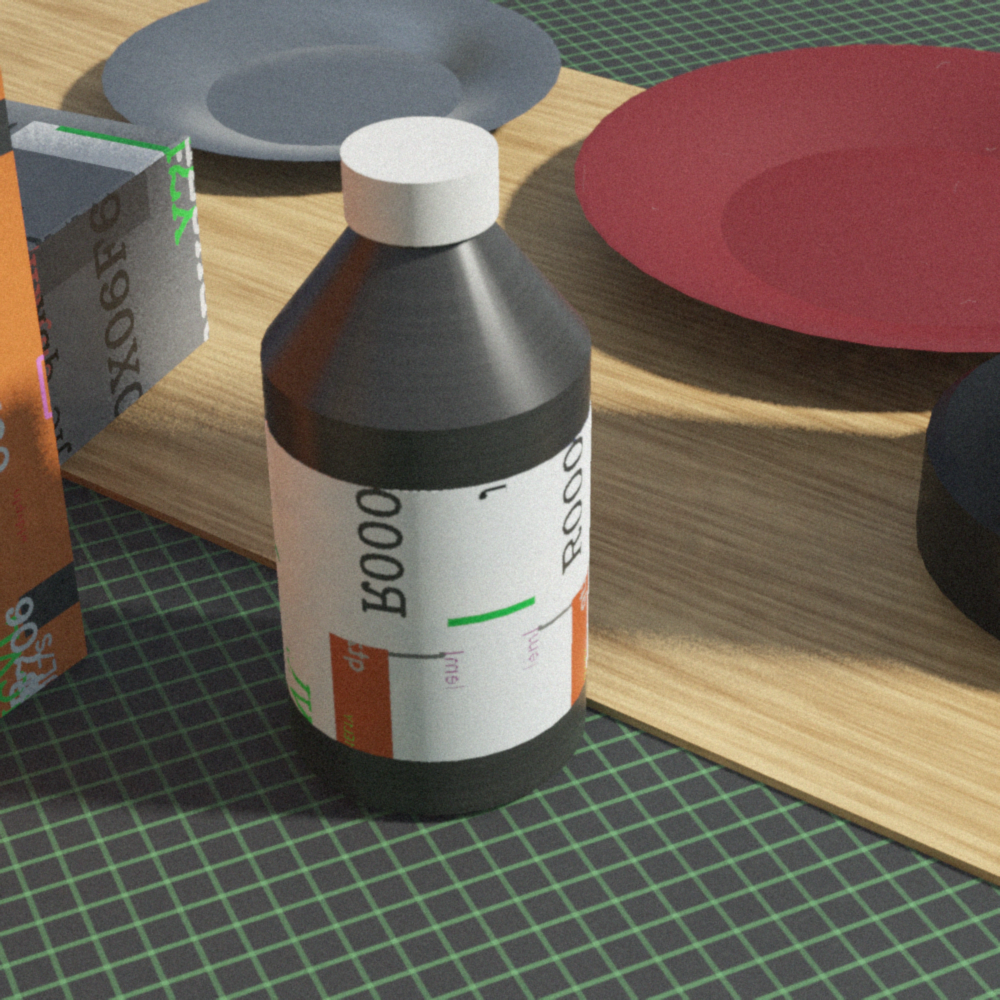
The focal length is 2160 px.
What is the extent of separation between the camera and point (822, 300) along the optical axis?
64.0cm

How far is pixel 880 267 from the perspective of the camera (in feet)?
2.156

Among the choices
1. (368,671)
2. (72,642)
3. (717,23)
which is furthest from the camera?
(717,23)

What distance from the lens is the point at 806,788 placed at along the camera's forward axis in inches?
18.36

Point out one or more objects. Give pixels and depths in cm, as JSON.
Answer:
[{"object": "plate", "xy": [326, 71], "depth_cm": 78.9}]

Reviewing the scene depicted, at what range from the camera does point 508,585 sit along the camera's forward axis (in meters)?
0.432

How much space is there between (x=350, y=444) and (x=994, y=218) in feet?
1.109

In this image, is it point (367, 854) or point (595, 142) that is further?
point (595, 142)

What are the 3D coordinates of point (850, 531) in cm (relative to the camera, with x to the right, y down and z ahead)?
(8.9, 0.8, 54.7)

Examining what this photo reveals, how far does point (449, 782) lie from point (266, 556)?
108 millimetres

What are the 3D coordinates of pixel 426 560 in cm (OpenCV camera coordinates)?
(-1.4, 1.2, 42.3)

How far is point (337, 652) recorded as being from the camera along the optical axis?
444 millimetres

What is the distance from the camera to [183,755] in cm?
48.2

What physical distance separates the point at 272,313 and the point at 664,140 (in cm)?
15.1

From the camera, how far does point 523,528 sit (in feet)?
1.400

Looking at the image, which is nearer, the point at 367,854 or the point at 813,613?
the point at 367,854

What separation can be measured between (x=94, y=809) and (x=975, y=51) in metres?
0.442

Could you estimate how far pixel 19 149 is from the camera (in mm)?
589
